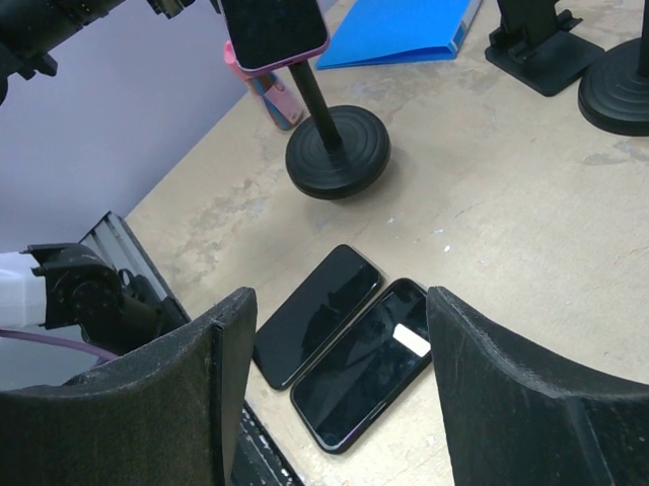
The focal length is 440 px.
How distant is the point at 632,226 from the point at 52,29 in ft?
1.550

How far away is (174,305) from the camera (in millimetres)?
535

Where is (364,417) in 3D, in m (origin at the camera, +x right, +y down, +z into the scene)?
(0.032, 0.138, 0.344)

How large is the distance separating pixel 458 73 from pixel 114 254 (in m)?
0.536

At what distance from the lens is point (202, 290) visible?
1.737 feet

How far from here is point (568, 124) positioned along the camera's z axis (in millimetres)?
404

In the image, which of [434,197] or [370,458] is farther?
[434,197]

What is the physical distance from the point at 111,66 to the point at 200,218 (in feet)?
0.816

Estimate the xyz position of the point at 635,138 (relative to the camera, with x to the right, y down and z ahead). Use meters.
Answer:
(0.267, -0.090, 0.364)

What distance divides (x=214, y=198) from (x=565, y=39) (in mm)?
463

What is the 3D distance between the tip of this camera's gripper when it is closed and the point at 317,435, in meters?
0.249

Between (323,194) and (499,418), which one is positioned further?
(323,194)

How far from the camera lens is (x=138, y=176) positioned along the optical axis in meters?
0.721

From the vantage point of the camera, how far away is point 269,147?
2.028ft

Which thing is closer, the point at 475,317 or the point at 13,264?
the point at 475,317

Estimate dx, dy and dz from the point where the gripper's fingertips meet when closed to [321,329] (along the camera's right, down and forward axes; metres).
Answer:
(-0.008, 0.063, 0.259)

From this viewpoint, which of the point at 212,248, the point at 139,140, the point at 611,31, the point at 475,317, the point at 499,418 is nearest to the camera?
the point at 499,418

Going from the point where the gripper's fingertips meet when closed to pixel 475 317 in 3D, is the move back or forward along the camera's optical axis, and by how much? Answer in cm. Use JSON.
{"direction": "back", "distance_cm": 4.0}

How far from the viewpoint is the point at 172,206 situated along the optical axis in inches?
25.95

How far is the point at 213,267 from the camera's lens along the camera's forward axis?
54.1 cm

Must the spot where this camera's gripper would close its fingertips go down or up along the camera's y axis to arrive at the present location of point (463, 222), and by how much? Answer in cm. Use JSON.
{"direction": "up", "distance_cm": 3.7}

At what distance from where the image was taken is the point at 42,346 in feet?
2.036

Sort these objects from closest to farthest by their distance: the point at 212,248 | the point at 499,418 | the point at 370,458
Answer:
1. the point at 499,418
2. the point at 370,458
3. the point at 212,248

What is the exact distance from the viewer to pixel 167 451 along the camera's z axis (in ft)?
0.250

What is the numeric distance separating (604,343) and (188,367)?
0.311 meters

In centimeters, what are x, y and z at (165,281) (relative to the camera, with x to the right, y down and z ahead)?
(-20.4, 5.1, 57.6)

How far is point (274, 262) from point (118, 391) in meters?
0.434
